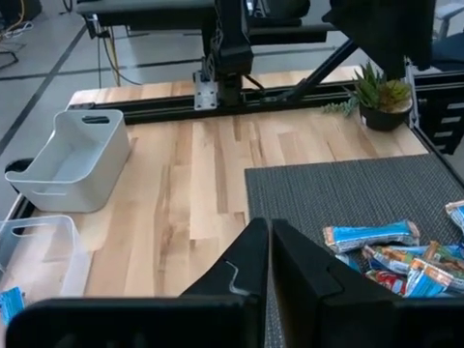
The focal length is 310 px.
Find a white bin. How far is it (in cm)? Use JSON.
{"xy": [66, 183], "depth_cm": 46.6}
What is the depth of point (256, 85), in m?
0.739
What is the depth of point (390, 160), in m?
0.576
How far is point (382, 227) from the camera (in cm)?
44.6
